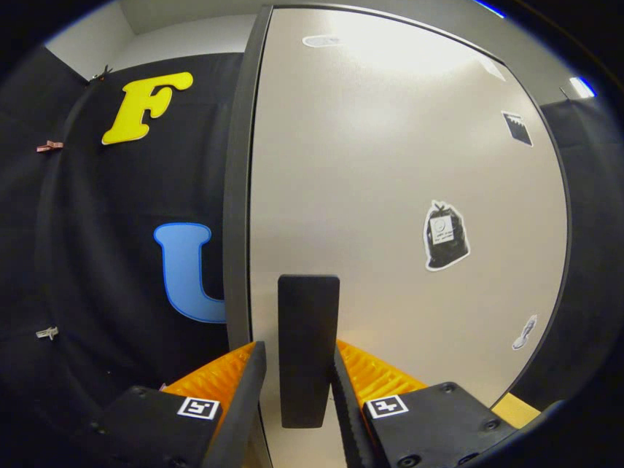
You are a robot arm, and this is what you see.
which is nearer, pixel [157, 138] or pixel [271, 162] Pixel [271, 162].
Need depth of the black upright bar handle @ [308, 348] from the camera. 4 in.
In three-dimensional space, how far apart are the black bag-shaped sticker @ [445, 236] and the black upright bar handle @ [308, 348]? 5 in.
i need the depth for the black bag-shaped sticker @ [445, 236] 6 in.
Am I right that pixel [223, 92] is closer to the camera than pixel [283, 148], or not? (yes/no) No.
